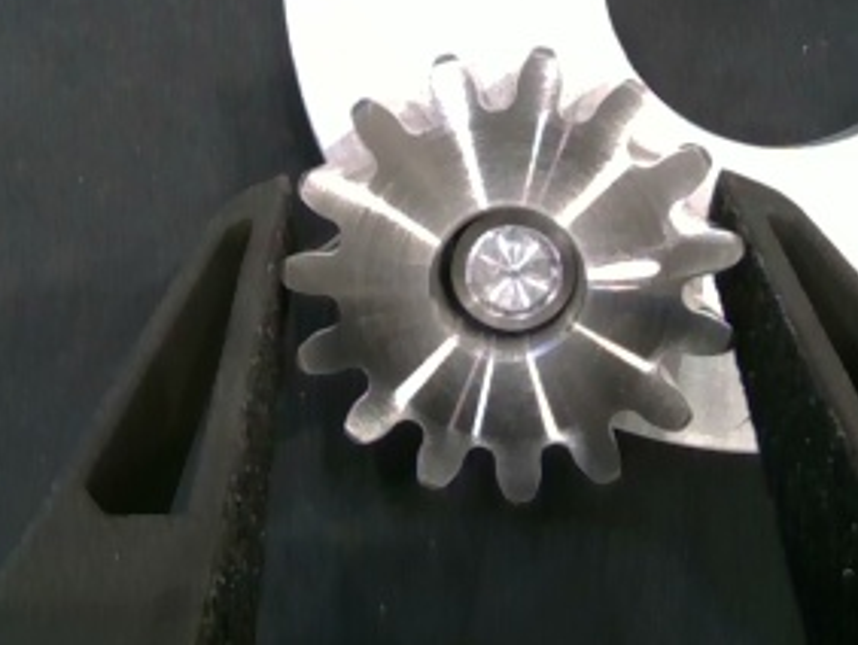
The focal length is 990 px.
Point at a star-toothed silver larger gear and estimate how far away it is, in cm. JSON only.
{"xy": [512, 260], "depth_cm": 10.3}
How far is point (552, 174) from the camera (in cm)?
10.2
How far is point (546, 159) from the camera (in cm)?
10.2
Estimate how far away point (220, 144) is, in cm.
14.7
